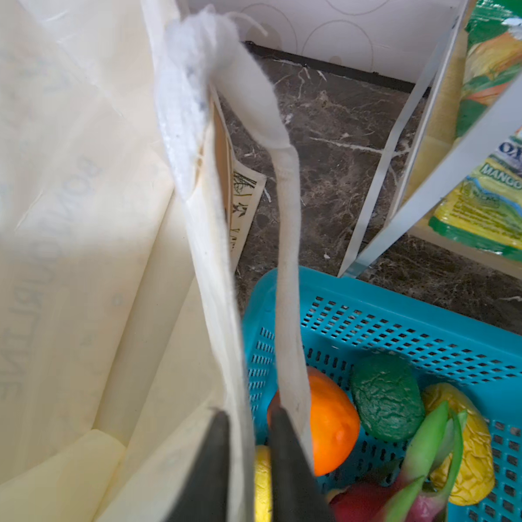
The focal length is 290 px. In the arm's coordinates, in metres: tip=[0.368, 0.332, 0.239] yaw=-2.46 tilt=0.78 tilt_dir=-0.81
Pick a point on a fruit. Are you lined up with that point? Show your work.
Fruit: pixel (383, 383)
Where the gripper would land if lowered straight down: (247, 424)
Offset right in the picture ~ 0.102 m
Offset up in the picture ~ 0.000 m
Picture right, in the arm's axes = (cos(yaw), sin(yaw)) = (cos(-2.46), sin(-2.46)) = (-0.777, -0.630)
Picture up, in the arm's axes = (-sin(yaw), cos(yaw)) = (0.630, -0.777)
Move = offset right * picture right + offset up * picture up = 0.102 * (-0.777, -0.630) + 0.000 * (0.630, -0.777) = (-0.079, -0.064) m
New position = tip + move = (0.368, 0.332) + (-0.079, -0.064) = (0.289, 0.268) m
Length of the move = sqrt((-0.079)**2 + (-0.064)**2) = 0.102 m
Lined up (within 0.02 m)? 0.102 >= 0.02, so no
